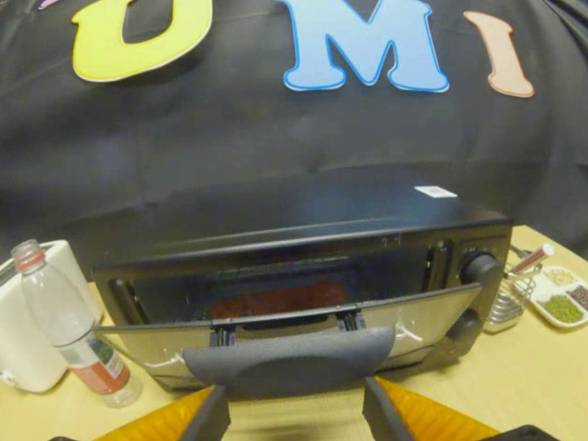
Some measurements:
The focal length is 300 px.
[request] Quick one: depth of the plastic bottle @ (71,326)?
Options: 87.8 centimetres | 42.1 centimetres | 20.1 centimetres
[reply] 20.1 centimetres
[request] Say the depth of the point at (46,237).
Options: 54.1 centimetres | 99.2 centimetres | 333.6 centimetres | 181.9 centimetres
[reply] 54.1 centimetres
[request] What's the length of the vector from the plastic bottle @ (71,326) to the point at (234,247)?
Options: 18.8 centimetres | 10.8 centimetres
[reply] 18.8 centimetres
